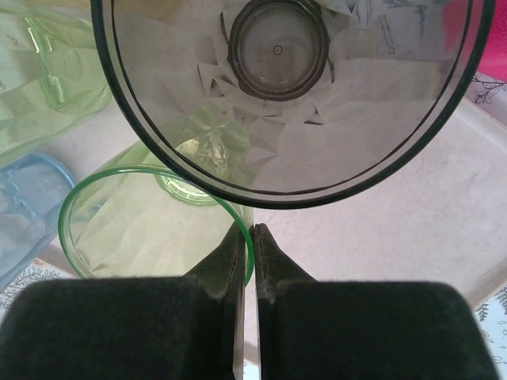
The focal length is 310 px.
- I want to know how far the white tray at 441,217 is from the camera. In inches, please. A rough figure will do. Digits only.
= 9
